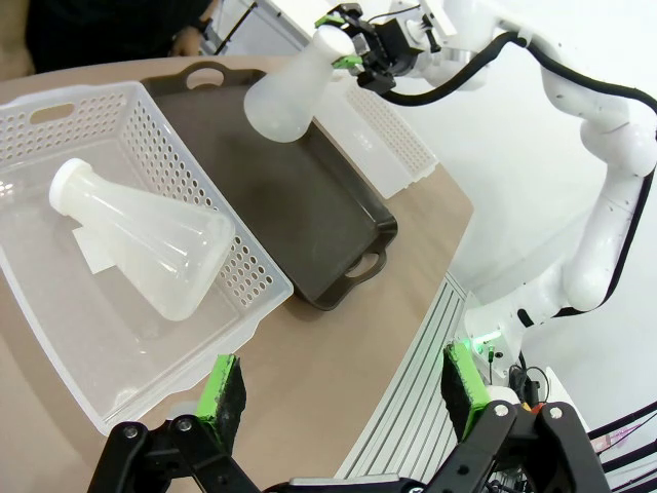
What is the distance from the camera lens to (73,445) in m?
0.21

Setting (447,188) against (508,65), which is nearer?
(447,188)

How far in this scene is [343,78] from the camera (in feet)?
2.66

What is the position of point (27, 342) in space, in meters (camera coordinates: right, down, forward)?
(-0.242, 0.073, 0.223)

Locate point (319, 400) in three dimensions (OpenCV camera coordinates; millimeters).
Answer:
(-9, 160, 380)

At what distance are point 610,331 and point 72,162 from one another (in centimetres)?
205.2

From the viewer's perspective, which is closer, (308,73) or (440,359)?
(308,73)

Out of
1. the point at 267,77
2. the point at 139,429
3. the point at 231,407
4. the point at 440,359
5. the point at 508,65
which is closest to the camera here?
the point at 139,429

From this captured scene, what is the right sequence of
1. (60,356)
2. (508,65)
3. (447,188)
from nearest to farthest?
(60,356), (447,188), (508,65)

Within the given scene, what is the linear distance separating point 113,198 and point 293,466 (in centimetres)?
29.4

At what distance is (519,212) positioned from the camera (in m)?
1.54

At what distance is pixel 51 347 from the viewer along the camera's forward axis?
0.753 ft

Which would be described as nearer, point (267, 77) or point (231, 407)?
point (231, 407)

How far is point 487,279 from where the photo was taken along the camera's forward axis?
1.73 meters

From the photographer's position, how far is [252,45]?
1.84 meters

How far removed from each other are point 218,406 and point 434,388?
73.5 cm

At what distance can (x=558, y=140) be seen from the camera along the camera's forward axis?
52.31 inches

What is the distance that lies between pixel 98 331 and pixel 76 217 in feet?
0.33

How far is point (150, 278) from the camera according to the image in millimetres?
274

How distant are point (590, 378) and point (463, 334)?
51.04 inches

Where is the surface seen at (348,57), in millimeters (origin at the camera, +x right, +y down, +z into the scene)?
(25, -239, 415)

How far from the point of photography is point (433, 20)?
42.1 centimetres

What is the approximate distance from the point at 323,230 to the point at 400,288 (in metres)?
0.16
